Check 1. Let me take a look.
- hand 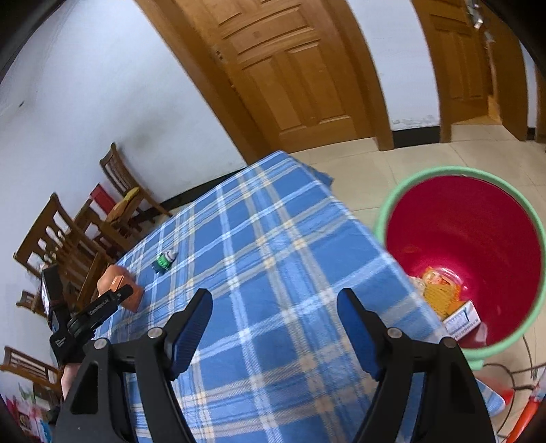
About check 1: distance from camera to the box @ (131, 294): 26 cm
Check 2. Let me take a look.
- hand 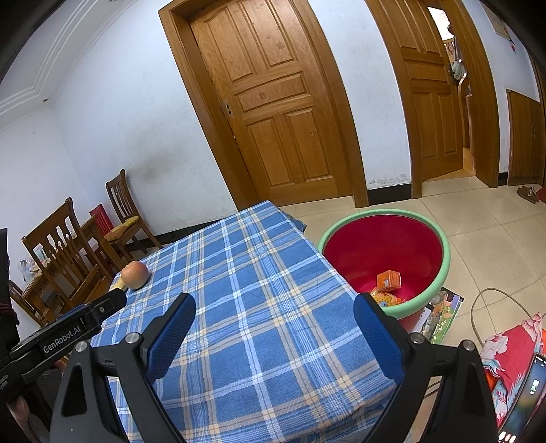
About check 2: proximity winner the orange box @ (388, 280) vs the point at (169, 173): The orange box @ (388, 280)
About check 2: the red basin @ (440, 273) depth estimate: 23 cm
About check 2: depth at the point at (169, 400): 18 cm
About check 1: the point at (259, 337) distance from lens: 17 cm
